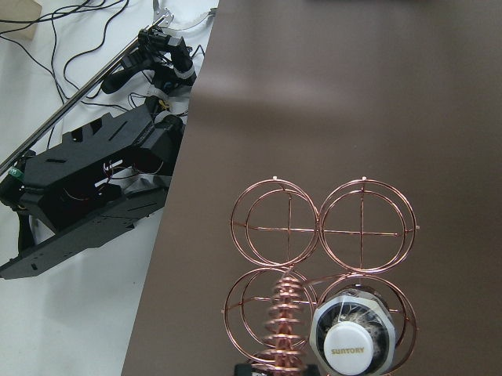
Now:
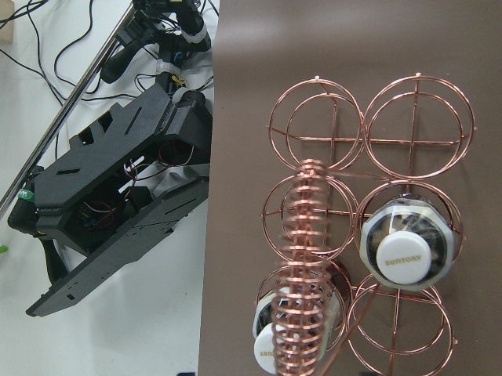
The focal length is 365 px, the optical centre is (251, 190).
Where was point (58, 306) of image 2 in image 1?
[22, 273]
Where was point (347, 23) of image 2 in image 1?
[294, 93]
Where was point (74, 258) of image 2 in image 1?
[43, 234]
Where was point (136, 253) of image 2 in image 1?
[98, 239]
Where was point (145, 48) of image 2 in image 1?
[143, 72]
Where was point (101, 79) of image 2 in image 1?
[101, 89]
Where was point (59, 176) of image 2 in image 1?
[47, 163]
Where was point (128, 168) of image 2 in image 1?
[106, 167]
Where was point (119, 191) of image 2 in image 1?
[95, 185]
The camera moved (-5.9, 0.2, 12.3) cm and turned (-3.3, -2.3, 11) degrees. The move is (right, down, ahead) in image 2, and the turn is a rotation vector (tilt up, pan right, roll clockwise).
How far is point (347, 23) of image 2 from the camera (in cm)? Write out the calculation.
Match in image 1: (294, 93)
Lens distortion: small
With the camera's turn undone = (294, 93) rotated by (3.3, 2.3, -11) degrees = (288, 62)
Disparity in x = 288 - 347 = -59 px
Pixels from centre = 288 - 251 = 37 px
Depth = (focal length · move right - pixels from centre · move ahead) / disparity = (365 · (-5.9) - 37 · 12.3) / (-59) = (-2153.5 - 455.1) / (-59) = -2608.6 / (-59) = 44.2 cm
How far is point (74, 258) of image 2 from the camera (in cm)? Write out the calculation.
Match in image 1: (43, 234)
Lens distortion: small
With the camera's turn undone = (43, 234) rotated by (3.3, 2.3, -11) degrees = (73, 249)
Disparity in y = 249 - 258 = -9 px, too small to triangulate
Depth by eye ≈ 73.9 cm
